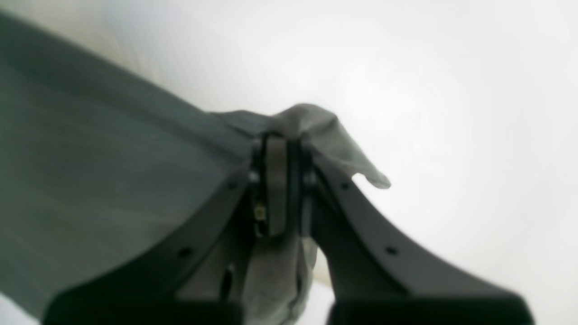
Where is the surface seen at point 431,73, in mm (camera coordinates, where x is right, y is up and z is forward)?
(135, 85, 235)

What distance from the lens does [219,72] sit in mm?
228

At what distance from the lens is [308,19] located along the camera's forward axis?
0.22m

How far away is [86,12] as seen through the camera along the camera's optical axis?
0.690 ft

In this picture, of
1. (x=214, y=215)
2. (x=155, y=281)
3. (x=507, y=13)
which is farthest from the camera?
(x=507, y=13)

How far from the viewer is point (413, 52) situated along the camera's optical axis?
23.0 centimetres

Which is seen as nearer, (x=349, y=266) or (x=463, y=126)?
(x=349, y=266)

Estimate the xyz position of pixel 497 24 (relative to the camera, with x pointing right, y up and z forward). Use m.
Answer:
(0.185, 0.123, 0.217)

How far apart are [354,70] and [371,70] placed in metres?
0.02

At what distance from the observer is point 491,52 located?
0.23 metres

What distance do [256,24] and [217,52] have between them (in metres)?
0.04

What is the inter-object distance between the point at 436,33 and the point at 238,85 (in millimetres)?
190

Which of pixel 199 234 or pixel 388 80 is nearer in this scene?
pixel 199 234

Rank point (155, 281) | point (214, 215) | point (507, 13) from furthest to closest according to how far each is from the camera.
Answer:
point (507, 13), point (214, 215), point (155, 281)

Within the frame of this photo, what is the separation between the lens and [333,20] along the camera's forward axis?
223 mm

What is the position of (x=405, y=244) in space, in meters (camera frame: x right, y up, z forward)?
(0.028, -0.020, 0.060)

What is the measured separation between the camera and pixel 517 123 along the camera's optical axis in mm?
245

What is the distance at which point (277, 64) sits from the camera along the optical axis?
0.748 feet

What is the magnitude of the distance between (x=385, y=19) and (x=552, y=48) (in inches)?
6.18

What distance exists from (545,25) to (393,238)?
0.29 m

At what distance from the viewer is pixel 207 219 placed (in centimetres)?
6.9

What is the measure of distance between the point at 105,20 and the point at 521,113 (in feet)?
1.30
